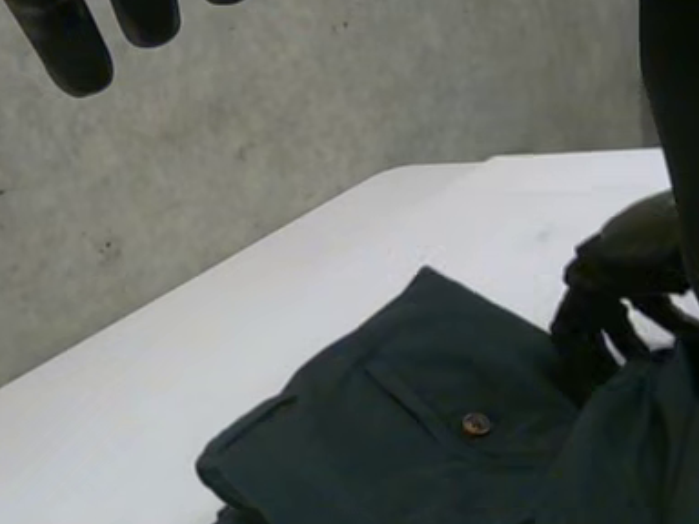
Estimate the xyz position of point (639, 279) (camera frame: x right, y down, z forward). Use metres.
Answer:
(0.139, 0.008, 0.338)

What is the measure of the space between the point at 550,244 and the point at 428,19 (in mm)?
601

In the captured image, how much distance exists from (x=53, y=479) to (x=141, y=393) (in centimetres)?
10.3

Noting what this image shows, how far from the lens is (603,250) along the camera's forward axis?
34.8 centimetres

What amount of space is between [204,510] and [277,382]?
129 mm

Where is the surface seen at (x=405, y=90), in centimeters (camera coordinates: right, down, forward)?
(8.3, -25.7, 106.2)

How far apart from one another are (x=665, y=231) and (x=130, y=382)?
440 mm

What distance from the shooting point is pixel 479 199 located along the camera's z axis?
77.3cm

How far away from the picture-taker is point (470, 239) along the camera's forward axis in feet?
2.200

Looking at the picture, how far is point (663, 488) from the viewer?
291 mm

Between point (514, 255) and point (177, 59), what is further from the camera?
point (177, 59)

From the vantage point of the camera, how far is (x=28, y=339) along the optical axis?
0.699 metres

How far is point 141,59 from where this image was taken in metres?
0.762

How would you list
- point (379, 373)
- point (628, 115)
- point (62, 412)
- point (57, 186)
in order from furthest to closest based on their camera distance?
point (628, 115)
point (57, 186)
point (62, 412)
point (379, 373)

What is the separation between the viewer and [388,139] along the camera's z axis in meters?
1.043

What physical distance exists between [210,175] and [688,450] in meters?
0.643

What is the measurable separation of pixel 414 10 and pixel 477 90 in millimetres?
193

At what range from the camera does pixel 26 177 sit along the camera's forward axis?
27.06 inches

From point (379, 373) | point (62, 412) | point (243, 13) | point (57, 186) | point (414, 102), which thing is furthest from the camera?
point (414, 102)

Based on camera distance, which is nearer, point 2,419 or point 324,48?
point 2,419

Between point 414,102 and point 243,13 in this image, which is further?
point 414,102

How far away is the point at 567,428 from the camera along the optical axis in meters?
0.366

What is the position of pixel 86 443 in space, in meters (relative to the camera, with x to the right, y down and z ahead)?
(-0.190, 0.131, 0.519)
